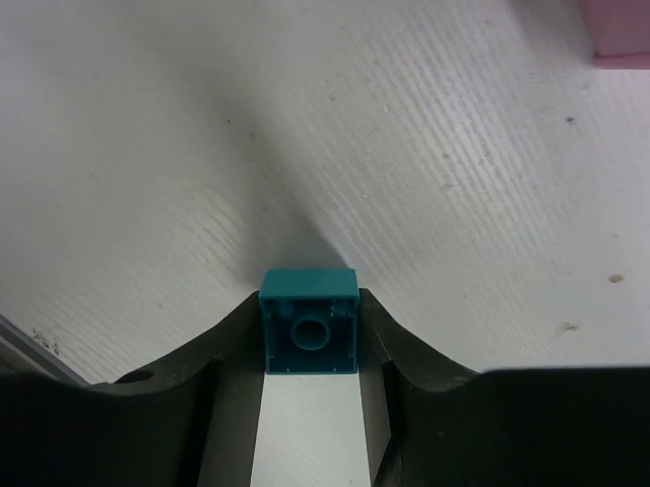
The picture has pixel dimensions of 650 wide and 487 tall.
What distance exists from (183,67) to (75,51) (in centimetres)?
3.2

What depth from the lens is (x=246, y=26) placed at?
11.9 cm

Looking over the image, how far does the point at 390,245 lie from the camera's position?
0.492 feet

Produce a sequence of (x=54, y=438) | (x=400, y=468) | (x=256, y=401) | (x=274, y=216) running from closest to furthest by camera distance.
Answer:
(x=54, y=438)
(x=400, y=468)
(x=256, y=401)
(x=274, y=216)

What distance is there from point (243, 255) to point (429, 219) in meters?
0.070

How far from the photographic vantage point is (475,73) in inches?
4.97

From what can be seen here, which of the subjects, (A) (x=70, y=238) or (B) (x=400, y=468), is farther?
(A) (x=70, y=238)

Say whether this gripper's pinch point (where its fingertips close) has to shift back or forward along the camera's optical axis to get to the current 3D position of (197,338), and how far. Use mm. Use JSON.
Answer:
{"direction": "back", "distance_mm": 51}

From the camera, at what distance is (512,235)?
0.493 ft

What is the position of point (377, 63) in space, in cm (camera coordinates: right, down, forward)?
(1.6, -5.7, 12.4)

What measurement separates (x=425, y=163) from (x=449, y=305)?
0.197 ft

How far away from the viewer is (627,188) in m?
0.145

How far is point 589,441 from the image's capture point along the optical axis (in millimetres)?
30

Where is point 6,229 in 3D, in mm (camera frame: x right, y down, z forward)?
(-114, -6, 141)

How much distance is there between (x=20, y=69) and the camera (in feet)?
0.395

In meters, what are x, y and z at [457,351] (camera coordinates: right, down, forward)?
(0.056, 0.045, 0.172)

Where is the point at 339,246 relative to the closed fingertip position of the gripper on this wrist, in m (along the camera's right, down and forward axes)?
(0.010, -0.019, 0.000)

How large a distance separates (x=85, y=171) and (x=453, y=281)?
0.139m

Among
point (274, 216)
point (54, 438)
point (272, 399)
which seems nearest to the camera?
point (54, 438)

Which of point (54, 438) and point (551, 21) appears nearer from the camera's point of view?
point (54, 438)

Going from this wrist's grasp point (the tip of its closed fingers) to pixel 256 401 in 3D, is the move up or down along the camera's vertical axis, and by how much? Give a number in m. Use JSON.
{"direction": "down", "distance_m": 0.027}

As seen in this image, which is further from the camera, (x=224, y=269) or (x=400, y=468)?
(x=224, y=269)

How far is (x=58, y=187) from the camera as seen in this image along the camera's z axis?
13.6 centimetres

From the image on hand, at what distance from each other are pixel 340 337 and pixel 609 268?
112 mm

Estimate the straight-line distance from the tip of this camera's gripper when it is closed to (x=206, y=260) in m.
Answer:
0.042

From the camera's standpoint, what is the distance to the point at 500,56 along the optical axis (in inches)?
4.92

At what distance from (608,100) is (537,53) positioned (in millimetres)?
31
